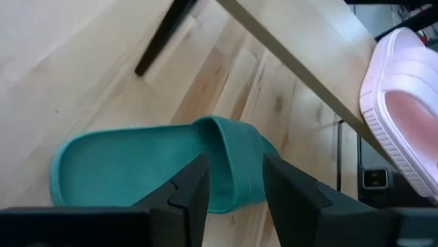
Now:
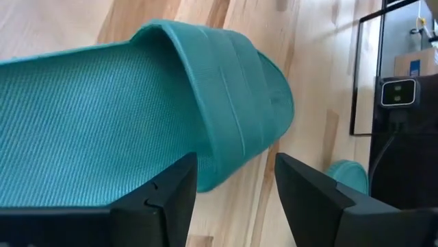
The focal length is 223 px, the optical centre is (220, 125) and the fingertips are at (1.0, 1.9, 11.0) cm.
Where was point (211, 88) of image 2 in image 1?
[235, 151]
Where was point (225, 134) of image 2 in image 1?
[241, 180]
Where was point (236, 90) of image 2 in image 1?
[248, 154]
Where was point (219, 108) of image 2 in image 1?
[239, 161]
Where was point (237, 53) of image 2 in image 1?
[249, 134]
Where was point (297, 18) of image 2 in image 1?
[290, 116]
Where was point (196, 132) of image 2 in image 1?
[224, 181]
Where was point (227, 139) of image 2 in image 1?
[241, 183]
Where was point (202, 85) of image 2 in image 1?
[231, 149]
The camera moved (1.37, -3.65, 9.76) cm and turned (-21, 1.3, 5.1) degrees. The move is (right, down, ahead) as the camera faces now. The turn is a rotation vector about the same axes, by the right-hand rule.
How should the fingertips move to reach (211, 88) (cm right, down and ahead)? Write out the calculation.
Same point in image 1: (235, 151)
Lens distortion: small
Corrected for the turn = (235, 151) rotated by (21, -1.3, -5.1) degrees = (229, 67)
Disparity in y = 67 - 88 = -21 px
Pixels from centre = 67 - 125 = -58 px
Depth = (focal length * move down - pixels from centre * move ahead) / disparity = (223 * (-3.65) - (-58) * 9.76) / (-21) = (-813.95 - (-566.08)) / (-21) = -247.87 / (-21) = 11.8 cm
Right of the camera = (x - centre x) * depth / focal length = (211 - 220) * 11.8 / 223 = -0.5 cm
Down from the camera = (y - centre y) * depth / focal length = (88 - 125) * 11.8 / 223 = -2.0 cm
From the fingertips = (right, down, depth) - fingertips = (-0.5, -2.0, 11.8) - (1.0, 1.9, 11.0) = (-1.5, -3.9, 0.8) cm
Would the fingertips close on that exact spot? no
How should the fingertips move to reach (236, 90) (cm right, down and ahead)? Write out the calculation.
Same point in image 1: (248, 154)
Lens distortion: small
Corrected for the turn = (248, 154) rotated by (21, -1.3, -5.1) degrees = (242, 69)
Disparity in y = 69 - 90 = -21 px
Pixels from centre = 69 - 125 = -56 px
Depth = (focal length * move down - pixels from centre * move ahead) / disparity = (223 * (-3.65) - (-56) * 9.76) / (-21) = (-813.95 - (-546.56)) / (-21) = -267.39 / (-21) = 12.7 cm
Right of the camera = (x - centre x) * depth / focal length = (236 - 220) * 12.7 / 223 = 0.9 cm
Down from the camera = (y - centre y) * depth / focal length = (90 - 125) * 12.7 / 223 = -2.0 cm
From the fingertips = (right, down, depth) - fingertips = (0.9, -2.0, 12.7) - (1.0, 1.9, 11.0) = (-0.1, -3.9, 1.7) cm
Would the fingertips close on that exact spot? no
